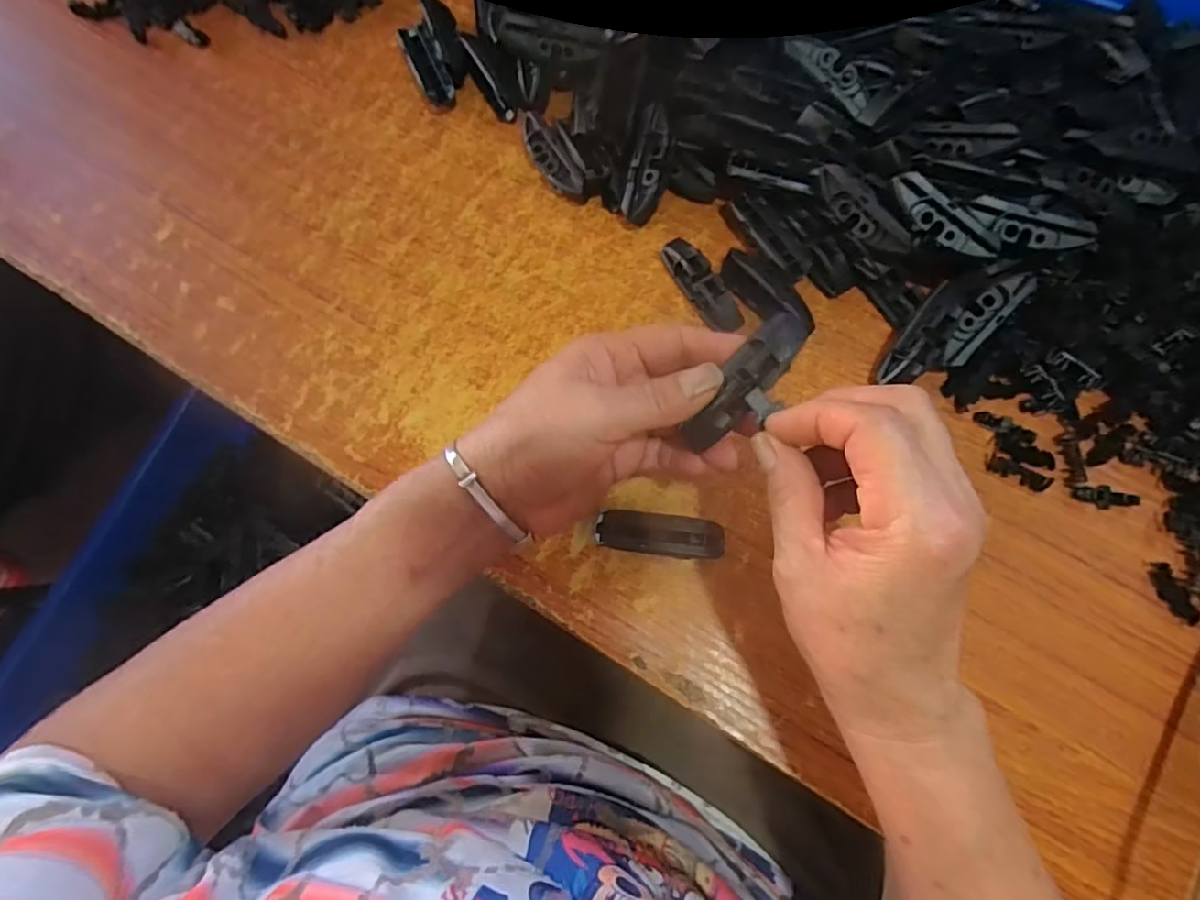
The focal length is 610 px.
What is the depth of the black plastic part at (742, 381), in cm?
27.3
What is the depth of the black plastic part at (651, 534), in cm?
35.0
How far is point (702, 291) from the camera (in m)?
0.379
